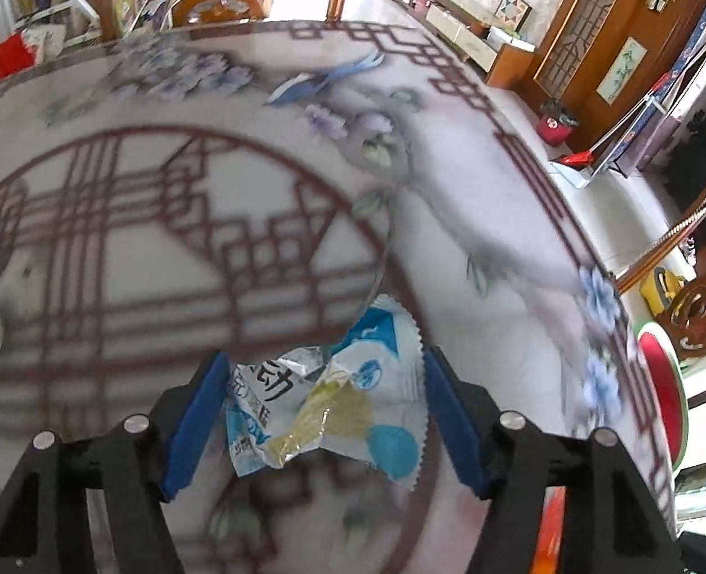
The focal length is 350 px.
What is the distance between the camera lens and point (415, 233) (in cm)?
25.0

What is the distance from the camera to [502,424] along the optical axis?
0.08 meters

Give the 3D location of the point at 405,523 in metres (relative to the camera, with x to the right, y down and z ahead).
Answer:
(0.032, 0.133, 0.160)

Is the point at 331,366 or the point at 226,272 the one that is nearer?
the point at 331,366

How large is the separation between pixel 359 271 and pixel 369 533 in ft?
0.53

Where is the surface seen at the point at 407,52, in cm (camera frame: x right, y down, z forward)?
(8.3, -32.6, 40.3)

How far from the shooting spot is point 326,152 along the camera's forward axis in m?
0.27

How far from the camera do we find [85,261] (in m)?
0.18

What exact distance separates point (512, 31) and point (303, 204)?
2780mm

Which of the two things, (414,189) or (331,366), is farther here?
(414,189)

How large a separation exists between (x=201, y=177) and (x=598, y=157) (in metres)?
2.28

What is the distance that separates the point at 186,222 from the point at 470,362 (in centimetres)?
20.9

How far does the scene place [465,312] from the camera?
22.9 cm

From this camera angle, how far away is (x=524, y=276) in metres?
0.26

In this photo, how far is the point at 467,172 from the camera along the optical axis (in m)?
0.30

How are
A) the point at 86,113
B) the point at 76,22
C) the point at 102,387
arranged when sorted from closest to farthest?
the point at 102,387
the point at 86,113
the point at 76,22

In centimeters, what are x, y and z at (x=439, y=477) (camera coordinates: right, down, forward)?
(5.2, 11.1, 17.6)

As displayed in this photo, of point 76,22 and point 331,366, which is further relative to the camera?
point 76,22

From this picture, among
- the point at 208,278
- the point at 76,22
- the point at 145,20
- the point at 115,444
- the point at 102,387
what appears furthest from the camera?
the point at 145,20

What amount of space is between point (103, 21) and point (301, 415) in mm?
583

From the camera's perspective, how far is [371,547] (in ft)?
0.49

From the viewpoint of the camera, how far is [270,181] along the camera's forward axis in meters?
0.24

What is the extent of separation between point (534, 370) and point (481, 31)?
2706 millimetres
